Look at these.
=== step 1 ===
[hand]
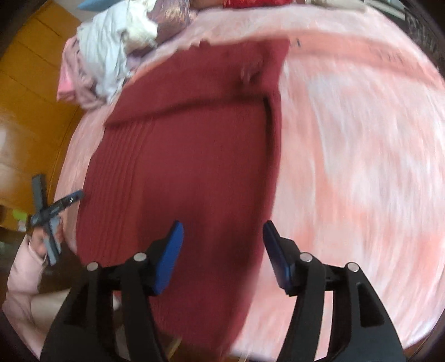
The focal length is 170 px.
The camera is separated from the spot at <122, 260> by 25.5 centimetres.
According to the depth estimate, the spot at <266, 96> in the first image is 22.3 centimetres from the camera.
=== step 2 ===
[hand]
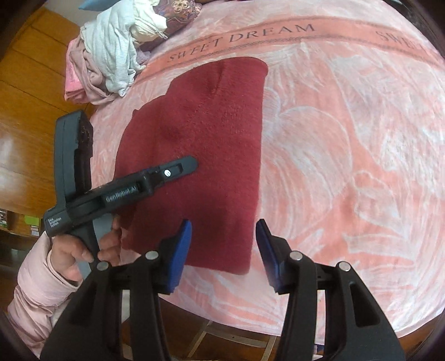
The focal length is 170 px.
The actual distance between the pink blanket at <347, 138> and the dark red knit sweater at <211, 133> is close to 16.8 centimetres.
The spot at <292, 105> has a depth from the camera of 20.9 centimetres.
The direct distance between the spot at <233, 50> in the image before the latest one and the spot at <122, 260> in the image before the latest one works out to 47.4 centimetres.
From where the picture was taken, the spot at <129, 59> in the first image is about 47.4 centimetres away.
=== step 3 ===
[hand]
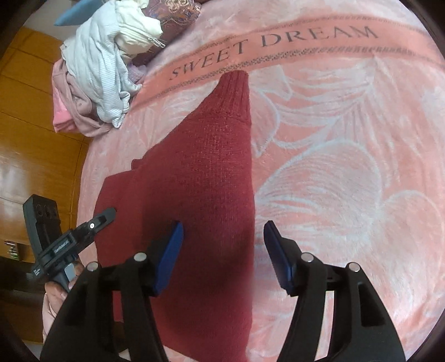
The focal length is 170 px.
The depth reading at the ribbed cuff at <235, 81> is 15.3 centimetres.
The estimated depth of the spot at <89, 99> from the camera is 39.5 centimetres.
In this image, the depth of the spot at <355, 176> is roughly 11.7 centimetres.
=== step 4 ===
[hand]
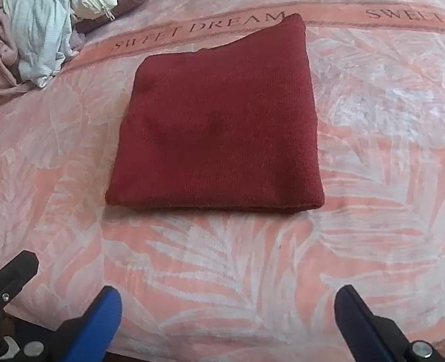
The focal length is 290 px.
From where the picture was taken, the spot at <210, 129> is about 31.0 centimetres away.
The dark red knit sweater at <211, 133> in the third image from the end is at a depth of 18.7 centimetres.
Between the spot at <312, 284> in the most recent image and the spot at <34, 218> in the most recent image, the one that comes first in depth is the spot at <312, 284> in the most recent image.
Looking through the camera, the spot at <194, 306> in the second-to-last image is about 10.9 centimetres away.
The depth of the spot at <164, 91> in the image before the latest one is 31.3 centimetres.
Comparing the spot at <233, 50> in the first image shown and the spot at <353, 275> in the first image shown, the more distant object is the spot at <233, 50> in the first image shown.
